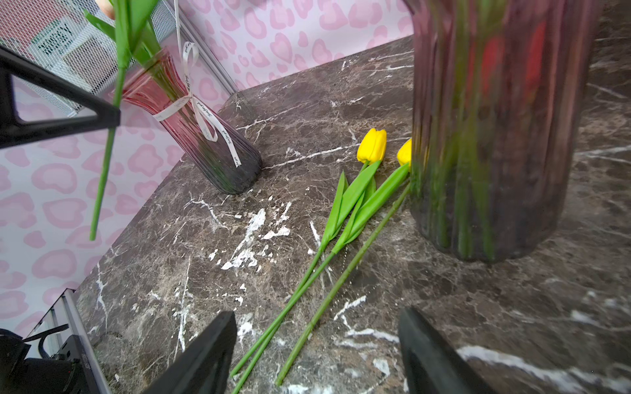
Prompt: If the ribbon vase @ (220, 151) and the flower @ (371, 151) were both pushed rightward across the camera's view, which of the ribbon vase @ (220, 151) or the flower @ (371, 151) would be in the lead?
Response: The flower

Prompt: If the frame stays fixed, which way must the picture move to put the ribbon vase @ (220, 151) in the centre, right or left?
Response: Right

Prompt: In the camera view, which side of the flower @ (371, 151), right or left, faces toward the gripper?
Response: Left

